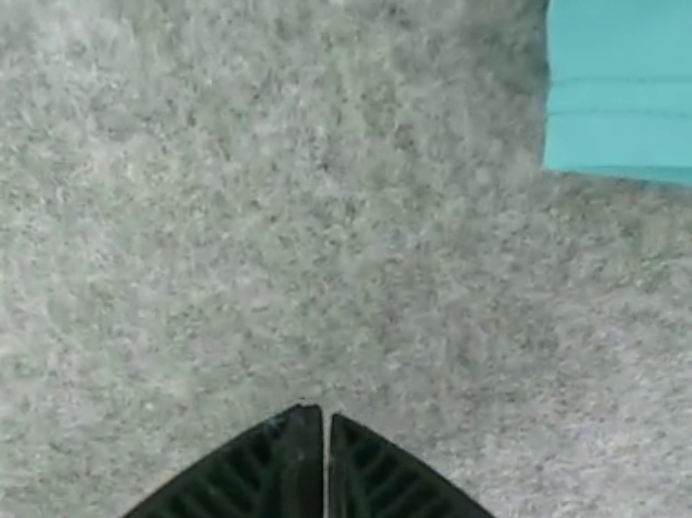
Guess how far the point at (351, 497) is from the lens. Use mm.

114 millimeters.

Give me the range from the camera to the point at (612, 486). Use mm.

237 millimeters.

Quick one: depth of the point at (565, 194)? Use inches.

7.9 inches.

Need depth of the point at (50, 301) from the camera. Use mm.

224 millimeters.

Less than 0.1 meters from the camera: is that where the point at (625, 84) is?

No.

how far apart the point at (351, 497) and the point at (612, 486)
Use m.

0.149 meters.

